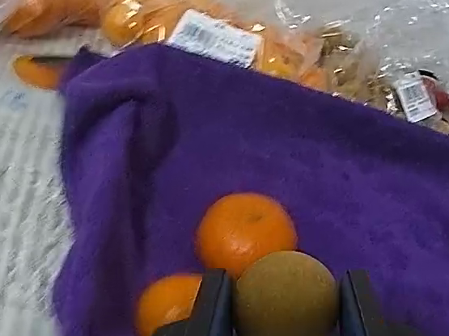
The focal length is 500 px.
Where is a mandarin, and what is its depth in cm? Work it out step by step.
Location: (247, 233)
Edges: (196, 253), (285, 210)
Apparent size = sqrt((285 - 196)^2 + (253 - 210)^2) = 99 px
True size: about 4.2 cm
Depth = focal length * true size / apparent size = 500 * 4.2 / 99 = 21.2 cm
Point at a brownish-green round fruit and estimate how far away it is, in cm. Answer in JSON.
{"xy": [285, 306], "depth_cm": 10.7}
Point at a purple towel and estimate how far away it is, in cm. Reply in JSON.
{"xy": [358, 177], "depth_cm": 31.4}
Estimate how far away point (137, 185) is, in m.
0.216
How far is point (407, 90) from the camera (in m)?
0.369
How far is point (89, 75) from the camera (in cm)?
22.4
